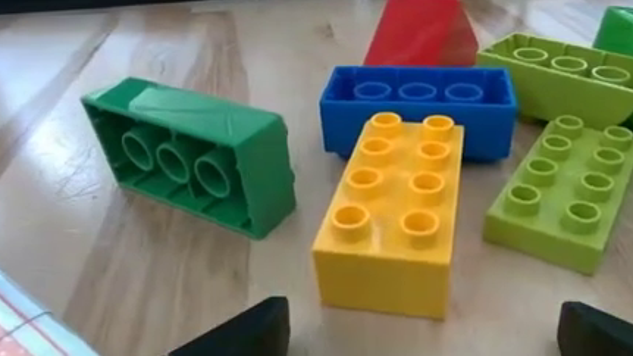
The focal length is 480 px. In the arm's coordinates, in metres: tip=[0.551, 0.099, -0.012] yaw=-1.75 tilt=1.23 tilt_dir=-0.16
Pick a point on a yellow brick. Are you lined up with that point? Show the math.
Yellow brick: at (388, 212)
Going straight down, the gripper lands at: (427, 317)
Gap right in the picture ≈ -0.008 m
Gap up in the picture ≈ 0.019 m
Picture right, in the arm's axes = (cos(yaw), sin(yaw)) = (cos(-1.75), sin(-1.75)) = (-0.178, -0.984)
Picture up, in the arm's axes = (-sin(yaw), cos(yaw)) = (0.984, -0.178)
Move = gap right × picture right + gap up × picture up = -0.008 × (-0.178, -0.984) + 0.019 × (0.984, -0.178) = (0.020, 0.004) m
Target = tip + move = (0.551, 0.099) + (0.020, 0.004) = (0.571, 0.103) m
Length of the move = √(0.020² + 0.004²) = 0.02040 m
Lined up (within 0.02 m)? 0.02040 ≥ 0.02, so no
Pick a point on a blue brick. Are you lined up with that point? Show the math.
Blue brick: at (416, 106)
Going straight down, the gripper lands at: (427, 317)
Gap right in the picture ≈ 0.002 m
Gap up in the picture ≈ 0.068 m
Picture right, in the arm's axes = (cos(yaw), sin(yaw)) = (cos(-1.75), sin(-1.75)) = (-0.178, -0.984)
Picture up, in the arm's axes = (-sin(yaw), cos(yaw)) = (0.984, -0.178)
Move = gap right × picture right + gap up × picture up = 0.002 × (-0.178, -0.984) + 0.068 × (0.984, -0.178) = (0.067, -0.014) m
Target = tip + move = (0.551, 0.099) + (0.067, -0.014) = (0.618, 0.085) m
Length of the move = √(0.067² + (-0.014)²) = 0.068 m
Lined up (within 0.02 m)? 0.068 ≥ 0.02, so no
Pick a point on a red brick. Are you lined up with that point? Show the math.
Red brick: at (422, 33)
Going straight down, the gripper lands at: (427, 317)
Gap right in the picture ≈ 0.007 m
Gap up in the picture ≈ 0.125 m
Picture right, in the arm's axes = (cos(yaw), sin(yaw)) = (cos(-1.75), sin(-1.75)) = (-0.178, -0.984)
Picture up, in the arm's axes = (-sin(yaw), cos(yaw)) = (0.984, -0.178)
Move = gap right × picture right + gap up × picture up = 0.007 × (-0.178, -0.984) + 0.125 × (0.984, -0.178) = (0.122, -0.029) m
Target = tip + move = (0.551, 0.099) + (0.122, -0.029) = (0.673, 0.070) m
Length of the move = √(0.122² + (-0.029)²) = 0.125 m
Lined up (within 0.02 m)? 0.125 ≥ 0.02, so no
